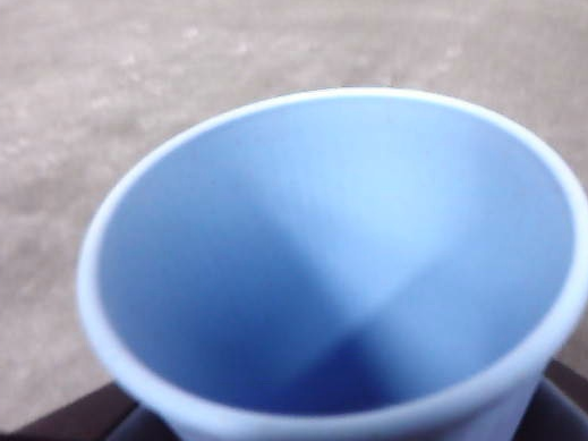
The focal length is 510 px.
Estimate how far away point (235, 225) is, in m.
0.110
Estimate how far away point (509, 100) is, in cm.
32.3
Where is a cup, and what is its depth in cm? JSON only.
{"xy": [346, 253], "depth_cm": 12.6}
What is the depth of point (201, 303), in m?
0.105
